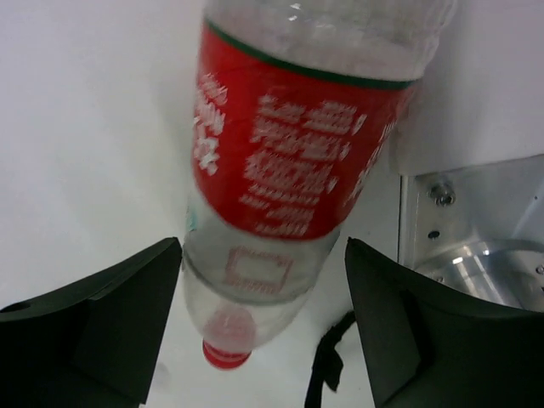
Question: What's the depth of the spot at [109, 15] in this frame? Report lengths in inches. Digits only.
Answer: 4.6

Question: please estimate depth for the spot at [404, 188]
Report lengths in inches. Digits only.
Answer: 6.4

Question: Guess how far the spot at [89, 19] is from the lens. Report lengths in inches. Digits only.
Answer: 4.6

Question: Is the spot at [2, 297] further away from the camera than the spot at [280, 154]? (Y/N)
Answer: Y

